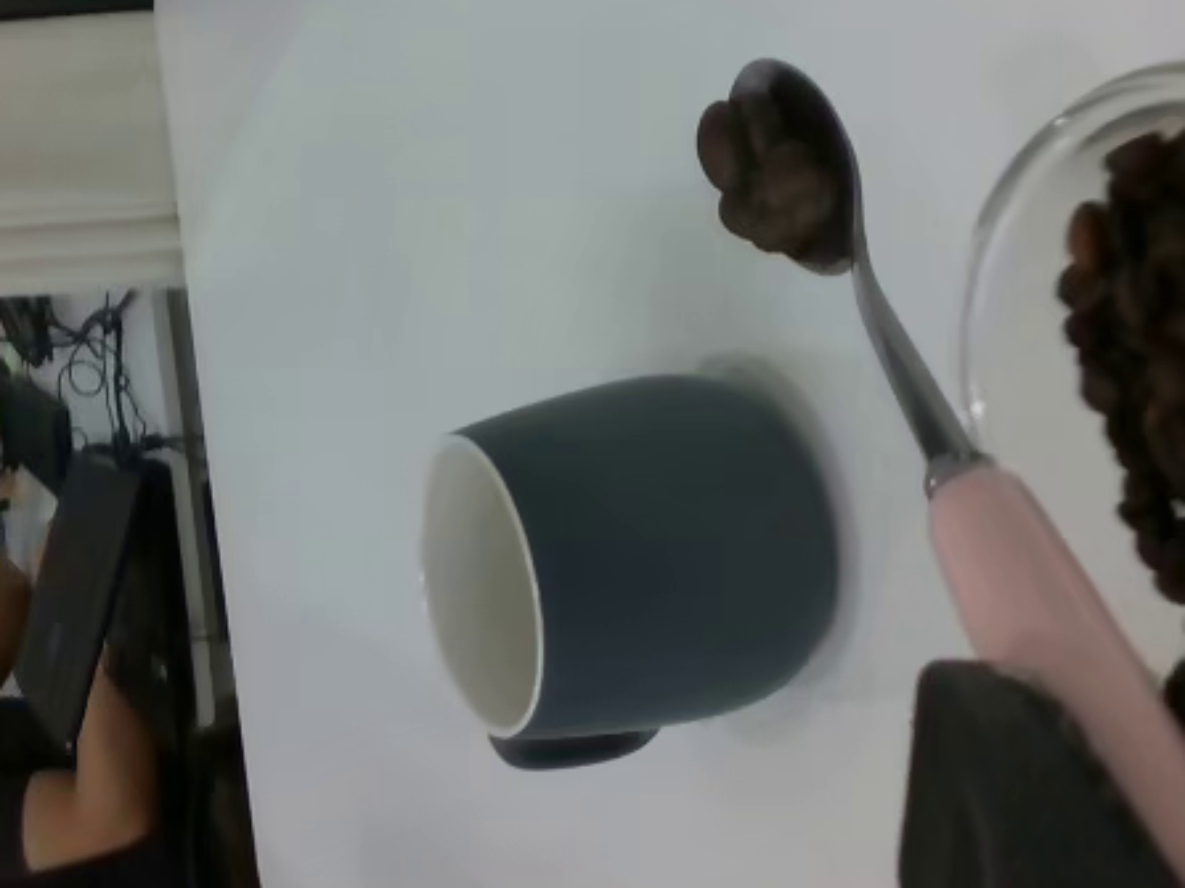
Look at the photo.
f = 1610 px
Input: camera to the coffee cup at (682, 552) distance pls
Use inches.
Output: approx. 15.5in
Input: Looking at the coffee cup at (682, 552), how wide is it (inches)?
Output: approx. 4.5in
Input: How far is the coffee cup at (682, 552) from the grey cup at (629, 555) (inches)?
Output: approx. 0.6in
